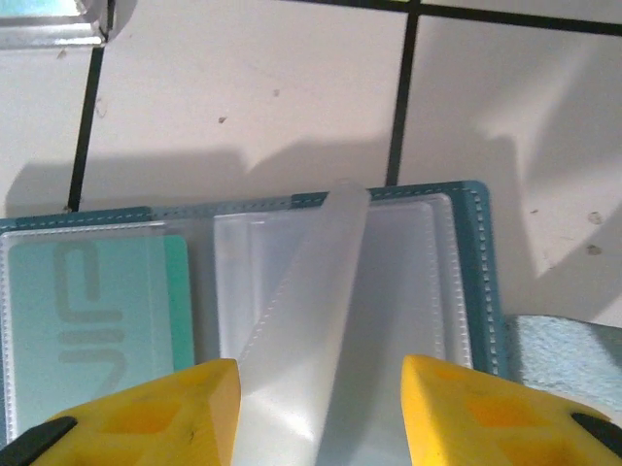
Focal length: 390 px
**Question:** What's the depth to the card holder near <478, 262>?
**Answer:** 112 mm from the camera.

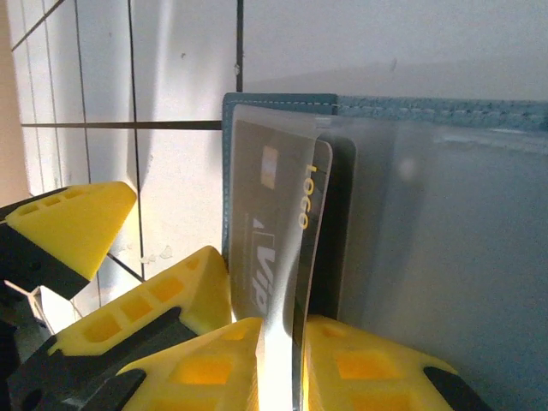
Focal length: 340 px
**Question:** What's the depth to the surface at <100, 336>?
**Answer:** 105 mm from the camera.

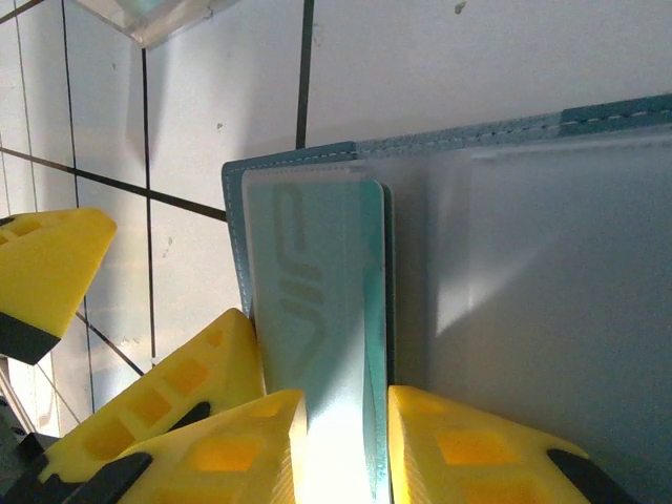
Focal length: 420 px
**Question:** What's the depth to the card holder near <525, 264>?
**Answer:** 81 mm from the camera.

